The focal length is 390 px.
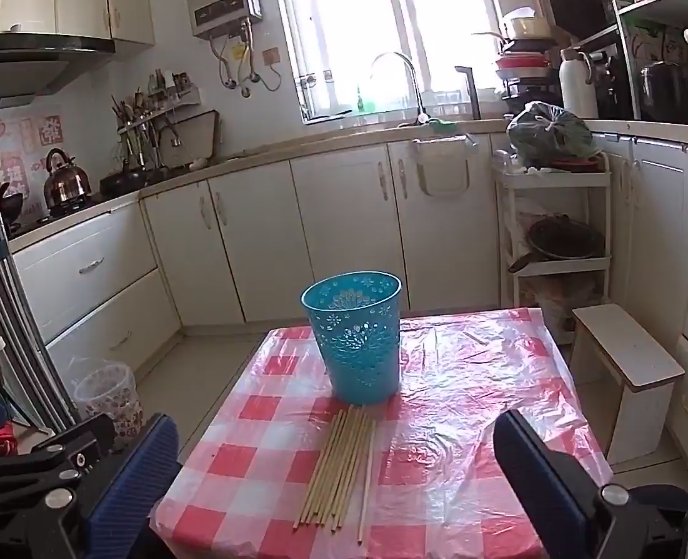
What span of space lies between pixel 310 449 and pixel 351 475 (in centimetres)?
7.4

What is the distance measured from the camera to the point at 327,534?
12.80 inches

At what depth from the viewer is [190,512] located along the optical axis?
0.362 metres

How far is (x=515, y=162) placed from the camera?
3.448ft

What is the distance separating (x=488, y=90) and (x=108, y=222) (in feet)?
6.098

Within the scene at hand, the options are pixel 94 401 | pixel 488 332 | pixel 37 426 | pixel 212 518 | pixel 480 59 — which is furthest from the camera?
pixel 480 59

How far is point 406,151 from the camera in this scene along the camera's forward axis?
1.303 meters

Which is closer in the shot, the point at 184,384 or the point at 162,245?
the point at 184,384

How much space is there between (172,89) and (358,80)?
993 mm

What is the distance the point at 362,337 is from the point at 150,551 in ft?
1.257

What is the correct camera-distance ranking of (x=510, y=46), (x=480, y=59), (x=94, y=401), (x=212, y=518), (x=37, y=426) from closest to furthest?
(x=212, y=518)
(x=37, y=426)
(x=94, y=401)
(x=510, y=46)
(x=480, y=59)

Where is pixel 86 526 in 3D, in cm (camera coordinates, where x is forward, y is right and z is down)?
(5.7, -5.7, 5.3)

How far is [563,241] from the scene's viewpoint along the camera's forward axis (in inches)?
44.97

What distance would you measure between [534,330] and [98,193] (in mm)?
2041

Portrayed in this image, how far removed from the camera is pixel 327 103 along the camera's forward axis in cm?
185.6

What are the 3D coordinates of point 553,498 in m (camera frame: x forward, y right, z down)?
(0.074, 0.053, 0.053)

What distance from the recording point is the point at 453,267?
1430 millimetres

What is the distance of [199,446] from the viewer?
0.472 meters

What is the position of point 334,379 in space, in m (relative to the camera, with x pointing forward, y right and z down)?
(0.524, -0.013, 0.140)

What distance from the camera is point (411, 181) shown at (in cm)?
133.9

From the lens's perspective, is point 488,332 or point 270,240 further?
point 270,240

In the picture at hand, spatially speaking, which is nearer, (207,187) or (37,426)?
(37,426)

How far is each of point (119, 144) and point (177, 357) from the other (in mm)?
1330
